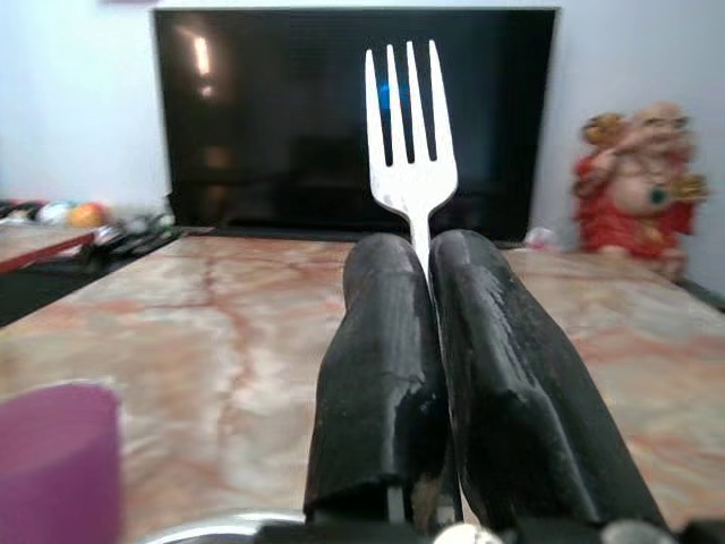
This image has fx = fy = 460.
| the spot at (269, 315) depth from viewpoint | 57.1 cm. |
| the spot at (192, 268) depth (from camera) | 76.3 cm. |
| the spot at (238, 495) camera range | 29.7 cm. |
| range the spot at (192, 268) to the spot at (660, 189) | 110.7 cm. |
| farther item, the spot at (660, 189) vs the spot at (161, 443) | The spot at (660, 189). |
